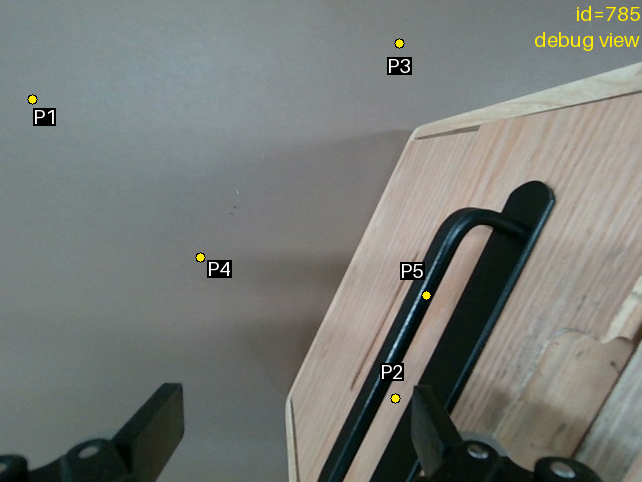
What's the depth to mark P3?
About 39.1 cm.
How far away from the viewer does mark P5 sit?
About 16.7 cm.
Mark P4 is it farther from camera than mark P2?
Yes.
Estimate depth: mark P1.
About 35.1 cm.
